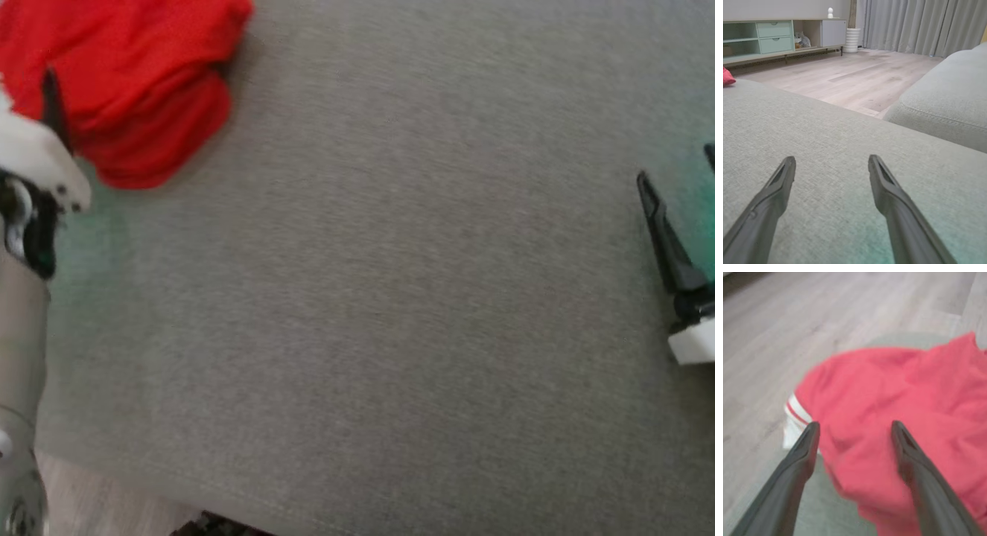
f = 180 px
Q1. How far is the curtains near (917, 25) from pixel (850, 212)?
A1. Approximately 369.0 centimetres

Q2. Work out which of pixel (815, 159) and the curtains near (917, 25) is closer to the camera.
A2. Pixel (815, 159)

Q3. please estimate depth for pixel (850, 212)
A3. Approximately 11.2 centimetres

Q4. What's the camera depth reading for pixel (874, 36)?
A4. Approximately 359.5 centimetres

Q5. what's the real distance pixel (815, 159) to pixel (934, 78)
A5. Approximately 50.1 centimetres

